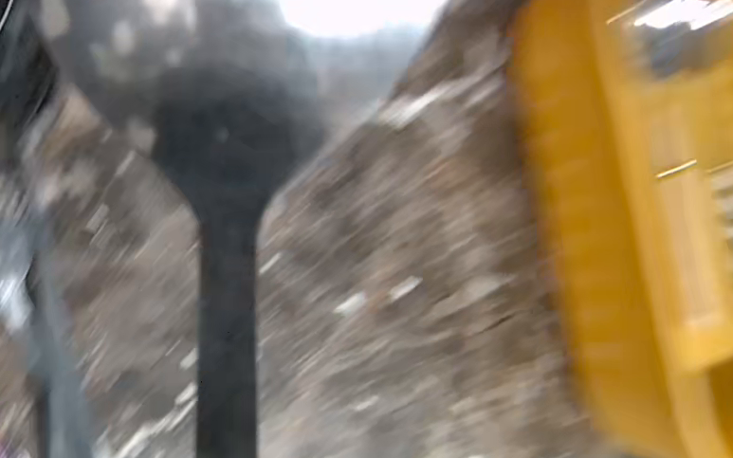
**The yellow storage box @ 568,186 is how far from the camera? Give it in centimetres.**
32.3 centimetres

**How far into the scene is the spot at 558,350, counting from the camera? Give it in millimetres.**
347 millimetres

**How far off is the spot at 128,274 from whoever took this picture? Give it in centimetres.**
24.0 centimetres

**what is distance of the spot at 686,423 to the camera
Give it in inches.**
11.3 inches

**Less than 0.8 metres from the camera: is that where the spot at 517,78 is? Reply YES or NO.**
YES

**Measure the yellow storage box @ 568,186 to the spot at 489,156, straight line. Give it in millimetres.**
38 millimetres

